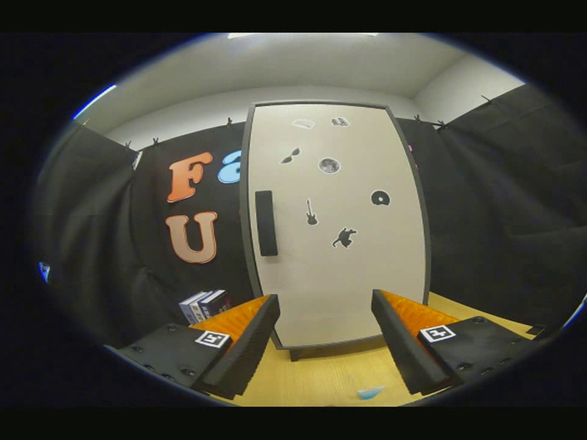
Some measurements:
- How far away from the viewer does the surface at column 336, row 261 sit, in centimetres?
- The depth is 37.7 centimetres.
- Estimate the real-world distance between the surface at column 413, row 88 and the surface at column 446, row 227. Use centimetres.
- Best guess: 244.2 centimetres.
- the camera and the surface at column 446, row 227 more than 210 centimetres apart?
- no
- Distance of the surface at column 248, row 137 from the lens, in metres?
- Approximately 0.403 metres.
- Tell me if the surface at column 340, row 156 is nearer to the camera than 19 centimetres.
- no
